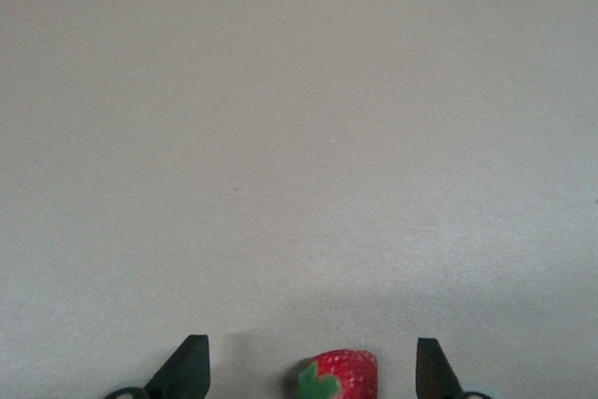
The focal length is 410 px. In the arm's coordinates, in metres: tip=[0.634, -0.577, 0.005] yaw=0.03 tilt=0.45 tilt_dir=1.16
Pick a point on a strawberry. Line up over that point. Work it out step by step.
Strawberry: pixel (338, 382)
Spot straight below the gripper: (312, 365)
Offset right in the picture ≈ 0.006 m
Offset up in the picture ≈ -0.005 m
Picture right, in the arm's axes = (cos(yaw), sin(yaw)) = (cos(0.03), sin(0.03)) = (1.000, 0.030)
Picture up, in the arm's axes = (-sin(yaw), cos(yaw)) = (-0.030, 1.000)
Move = offset right · picture right + offset up · picture up = 0.006 · (1.000, 0.030) + (-0.005) · (-0.030, 1.000) = (0.006, -0.005) m
Target = tip + move = (0.634, -0.577) + (0.006, -0.005) = (0.640, -0.582) m
Distance to move = √(0.006² + (-0.005)²) = 0.008 m
Lined up before moving (within 0.02 m)? 0.008 < 0.02, so yes
